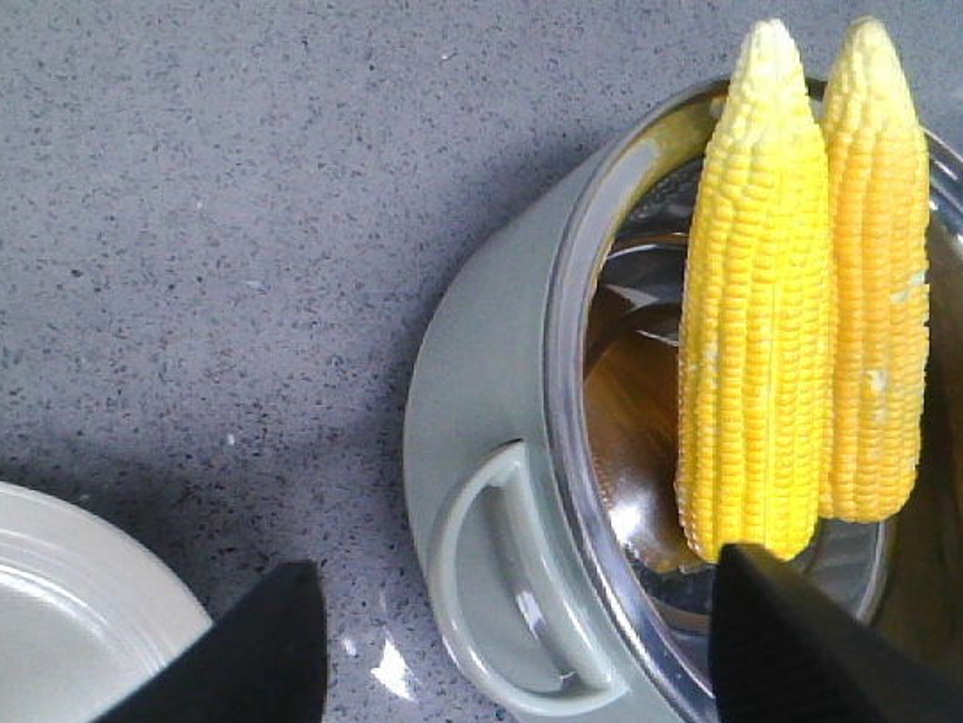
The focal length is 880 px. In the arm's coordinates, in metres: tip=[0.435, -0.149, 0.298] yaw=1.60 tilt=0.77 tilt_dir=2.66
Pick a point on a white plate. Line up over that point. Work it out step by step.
White plate: at (79, 613)
Spot straight below the gripper: (235, 626)
Gap right in the image ≈ -0.049 m
Gap up in the image ≈ 0.003 m
Image right, in the arm's axes = (cos(yaw), sin(yaw)) = (cos(1.60), sin(1.60)) = (-0.029, 1.000)
Image up, in the arm's axes = (-sin(yaw), cos(yaw)) = (-1.000, -0.029)
Move = gap right * image right + gap up * image up = -0.049 * (-0.029, 1.000) + 0.003 * (-1.000, -0.029) = (-0.002, -0.049) m
Goal = tip + move = (0.435, -0.149) + (-0.002, -0.049) = (0.433, -0.198) m
Length of the move = sqrt((-0.002)^2 + (-0.049)^2) = 0.049 m
Lined up already (within 0.02 m)? 0.049 >= 0.02, so no
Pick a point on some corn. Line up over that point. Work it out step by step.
Corn: at (754, 363)
Spot straight below the gripper: (235, 626)
Gap right in the image ≈ 0.128 m
Gap up in the image ≈ 0.078 m
Image right, in the arm's axes = (cos(yaw), sin(yaw)) = (cos(1.60), sin(1.60)) = (-0.029, 1.000)
Image up, in the arm's axes = (-sin(yaw), cos(yaw)) = (-1.000, -0.029)
Move = gap right * image right + gap up * image up = 0.128 * (-0.029, 1.000) + 0.078 * (-1.000, -0.029) = (-0.082, 0.126) m
Goal = tip + move = (0.435, -0.149) + (-0.082, 0.126) = (0.353, -0.023) m
Length of the move = sqrt((-0.082)^2 + 0.126^2) = 0.150 m
Lined up already (within 0.02 m)? 0.150 >= 0.02, so no
